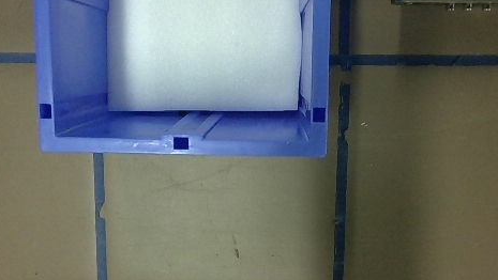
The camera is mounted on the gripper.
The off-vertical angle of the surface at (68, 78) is 2 degrees.
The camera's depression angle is 80 degrees.
